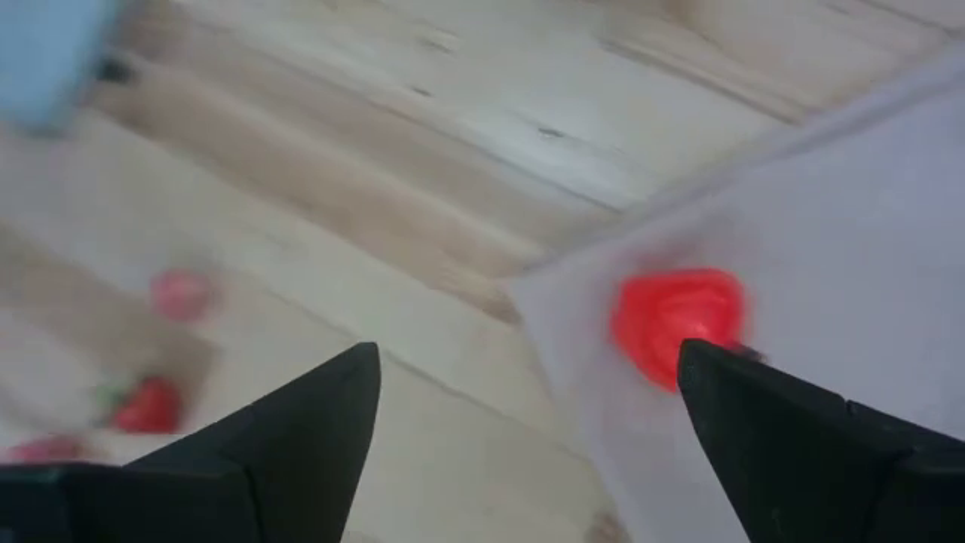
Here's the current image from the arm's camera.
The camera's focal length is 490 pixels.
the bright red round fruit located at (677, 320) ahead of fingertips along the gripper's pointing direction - 90 mm.
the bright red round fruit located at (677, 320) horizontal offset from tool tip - Right 71 mm.
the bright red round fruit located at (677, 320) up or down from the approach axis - Down.
